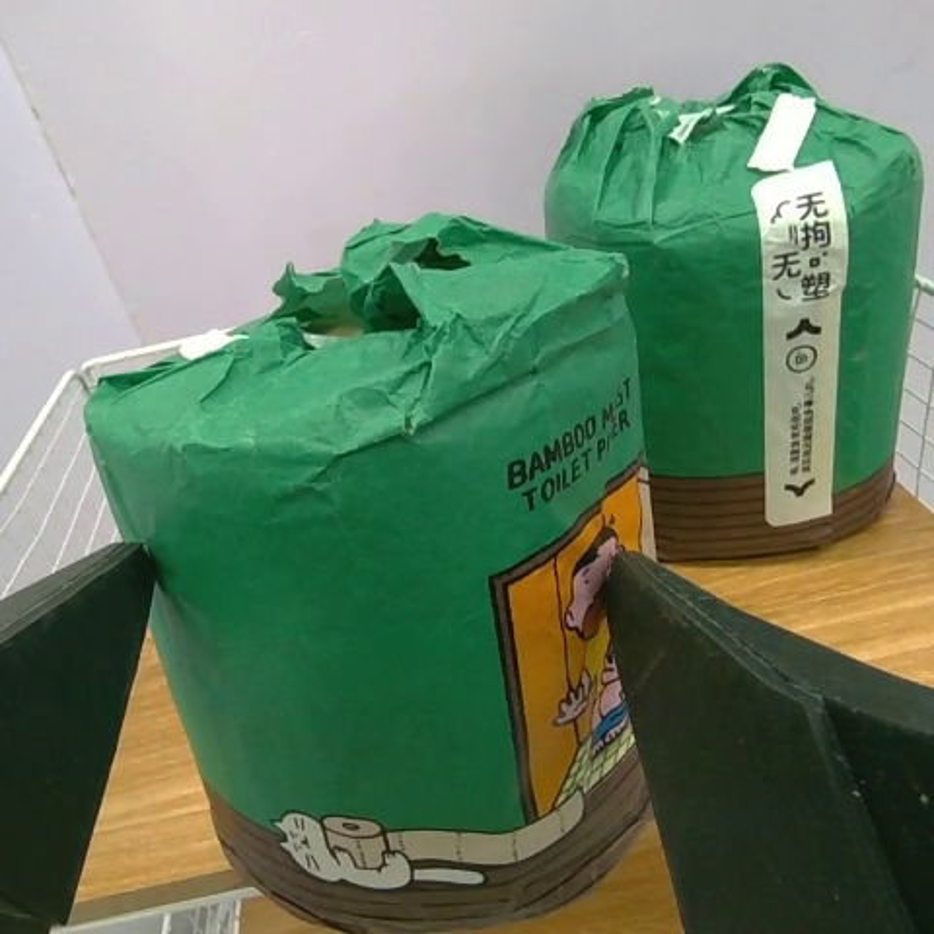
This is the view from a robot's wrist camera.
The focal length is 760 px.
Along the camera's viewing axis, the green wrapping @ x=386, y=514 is 11.4 cm out.
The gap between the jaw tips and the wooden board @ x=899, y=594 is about 16.6 cm.
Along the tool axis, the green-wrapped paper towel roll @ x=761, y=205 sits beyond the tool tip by 9.1 cm.
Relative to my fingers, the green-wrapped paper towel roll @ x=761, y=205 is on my right.
